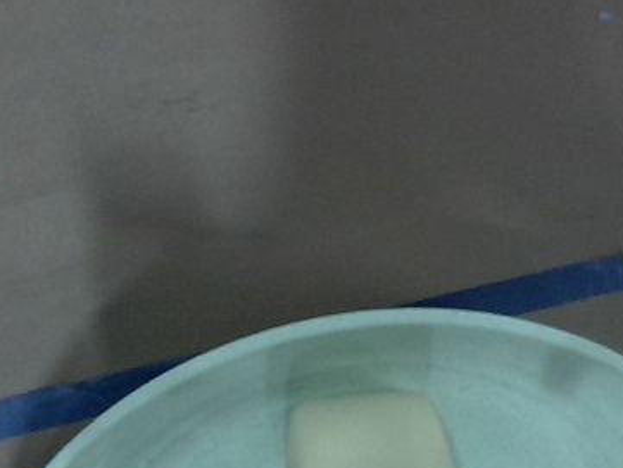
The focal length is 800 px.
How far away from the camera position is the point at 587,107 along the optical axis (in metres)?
0.18

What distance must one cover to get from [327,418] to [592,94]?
0.302 ft

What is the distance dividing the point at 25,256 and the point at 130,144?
3.5cm

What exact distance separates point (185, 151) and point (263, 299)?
38 mm

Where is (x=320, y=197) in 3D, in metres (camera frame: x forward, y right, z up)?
(0.179, 0.002, 0.008)

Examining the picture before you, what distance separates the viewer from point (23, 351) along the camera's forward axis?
7.24 inches

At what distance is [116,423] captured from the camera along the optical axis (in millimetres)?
162

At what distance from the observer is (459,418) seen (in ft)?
0.64

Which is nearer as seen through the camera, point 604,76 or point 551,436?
point 604,76

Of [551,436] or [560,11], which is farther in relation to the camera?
[551,436]

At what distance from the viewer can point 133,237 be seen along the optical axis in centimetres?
17.9

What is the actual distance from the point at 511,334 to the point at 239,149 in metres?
0.07

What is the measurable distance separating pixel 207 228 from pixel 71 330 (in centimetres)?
4.0

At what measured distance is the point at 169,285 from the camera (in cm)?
18.2

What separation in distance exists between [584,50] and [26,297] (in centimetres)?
13.4

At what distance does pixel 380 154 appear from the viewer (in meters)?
0.18

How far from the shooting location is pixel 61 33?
16.6 cm

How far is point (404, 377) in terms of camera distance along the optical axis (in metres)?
0.19

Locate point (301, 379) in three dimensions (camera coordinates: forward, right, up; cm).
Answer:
(18.4, -0.2, -3.4)

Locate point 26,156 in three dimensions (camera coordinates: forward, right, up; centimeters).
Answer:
(17.2, -6.0, 1.6)
